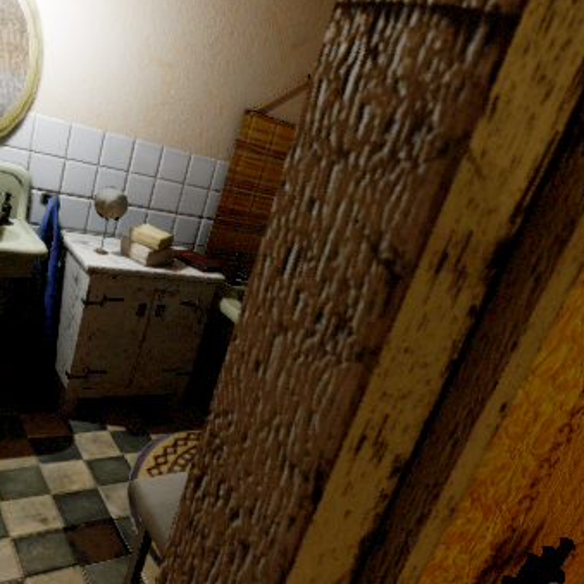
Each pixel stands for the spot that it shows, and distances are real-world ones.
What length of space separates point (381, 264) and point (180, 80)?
9.31 ft

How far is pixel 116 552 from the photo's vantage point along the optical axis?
7.21ft

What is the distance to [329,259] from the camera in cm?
58

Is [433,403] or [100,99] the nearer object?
[433,403]

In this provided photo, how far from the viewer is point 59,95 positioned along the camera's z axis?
2.71 metres

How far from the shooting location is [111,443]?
2.81m

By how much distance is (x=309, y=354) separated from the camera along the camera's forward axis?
1.94ft

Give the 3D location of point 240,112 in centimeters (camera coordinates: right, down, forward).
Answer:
(-32, -106, 333)

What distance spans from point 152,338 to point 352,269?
263 cm

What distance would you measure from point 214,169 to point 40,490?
6.65ft

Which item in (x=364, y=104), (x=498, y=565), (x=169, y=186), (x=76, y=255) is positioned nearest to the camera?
(x=364, y=104)

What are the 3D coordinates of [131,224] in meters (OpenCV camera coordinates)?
(-0.94, -0.39, 3.20)

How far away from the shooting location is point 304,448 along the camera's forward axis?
59 cm

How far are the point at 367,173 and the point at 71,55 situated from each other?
2.62m

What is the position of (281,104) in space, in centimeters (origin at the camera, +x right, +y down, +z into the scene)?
(-7, -115, 348)

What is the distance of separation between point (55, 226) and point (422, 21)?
8.78 ft

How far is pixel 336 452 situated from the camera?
550 millimetres

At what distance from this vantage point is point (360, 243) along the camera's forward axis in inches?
21.5

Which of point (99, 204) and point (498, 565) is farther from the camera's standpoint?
point (99, 204)

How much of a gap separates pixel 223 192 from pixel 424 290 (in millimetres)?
3046

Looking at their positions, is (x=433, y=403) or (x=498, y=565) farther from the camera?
(x=498, y=565)

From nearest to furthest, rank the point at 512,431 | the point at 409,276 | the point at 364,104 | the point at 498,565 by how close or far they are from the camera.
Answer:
the point at 409,276 < the point at 364,104 < the point at 512,431 < the point at 498,565

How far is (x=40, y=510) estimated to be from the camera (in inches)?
87.9
